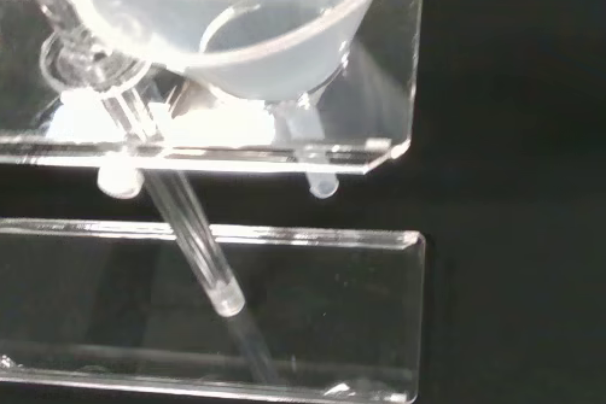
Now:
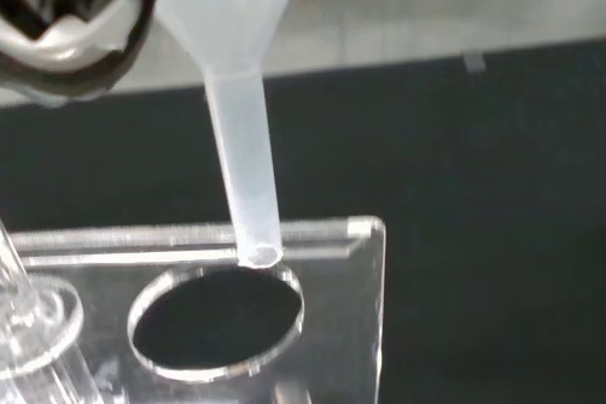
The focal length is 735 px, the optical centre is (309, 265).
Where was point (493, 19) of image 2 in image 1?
out of view
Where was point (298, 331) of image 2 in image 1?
[343, 65]
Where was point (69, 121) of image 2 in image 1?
out of view
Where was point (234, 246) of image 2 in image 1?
out of view
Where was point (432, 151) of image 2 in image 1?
out of view
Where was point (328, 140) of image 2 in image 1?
out of view
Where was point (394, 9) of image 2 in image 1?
out of view
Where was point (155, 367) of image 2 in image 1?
[219, 94]
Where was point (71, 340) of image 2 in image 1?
[146, 68]
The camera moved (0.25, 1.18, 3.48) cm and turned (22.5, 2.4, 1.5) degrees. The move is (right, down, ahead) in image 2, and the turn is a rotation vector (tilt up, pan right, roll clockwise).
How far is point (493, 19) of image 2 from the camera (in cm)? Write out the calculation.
In image 1: out of view, so can't triangulate
Estimated depth: about 90.6 cm
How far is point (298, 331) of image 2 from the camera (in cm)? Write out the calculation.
In image 1: (343, 65)
Lens distortion: small
Corrected for the turn = (343, 65) rotated by (-22.5, -2.4, -1.5) degrees = (310, 359)
Shift in y = 359 - 331 = 28 px
Pixels from centre = 359 - 265 = 94 px
Depth = (focal length * move down - pixels from centre * move ahead) / shift = (735 * 1.18 - 94 * 3.48) / 28 = (867.3 - 327.12) / 28 = 540.18 / 28 = 19.3 cm
